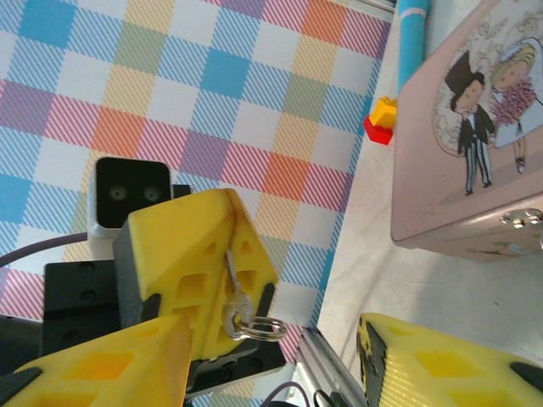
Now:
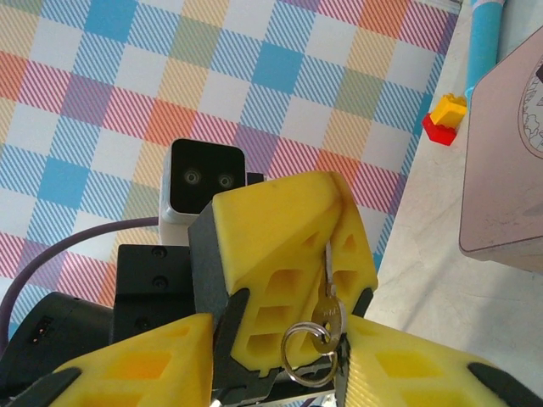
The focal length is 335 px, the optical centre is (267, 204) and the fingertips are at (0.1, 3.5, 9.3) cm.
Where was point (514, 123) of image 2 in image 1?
[429, 123]
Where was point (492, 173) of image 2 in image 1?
[414, 169]
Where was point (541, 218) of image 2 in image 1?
[451, 207]
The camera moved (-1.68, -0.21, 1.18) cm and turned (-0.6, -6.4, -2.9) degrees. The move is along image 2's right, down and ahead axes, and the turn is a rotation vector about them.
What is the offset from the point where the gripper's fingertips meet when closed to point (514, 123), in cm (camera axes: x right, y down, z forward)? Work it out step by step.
Same point in image 1: (429, 123)
Lens distortion: small
Corrected for the turn = (429, 123) rotated by (0.6, 6.4, 2.9) degrees = (483, 124)
Parallax in x = 483 - 514 = -31 px
Pixels from centre = 483 - 267 = 216 px
Depth = (focal length * move right - pixels from centre * move ahead) / parallax = (335 * (-1.68) - 216 * 1.18) / (-31) = (-562.8 - 254.88) / (-31) = -817.68 / (-31) = 26.4 cm
Right of the camera ~ 19.8 cm
Down from the camera ~ -6.5 cm
From the fingertips = (right, down, depth) - fingertips = (19.8, -6.5, 26.4) - (0.1, 3.5, 9.3) = (19.7, -10.0, 17.1) cm
Between the fingers? no
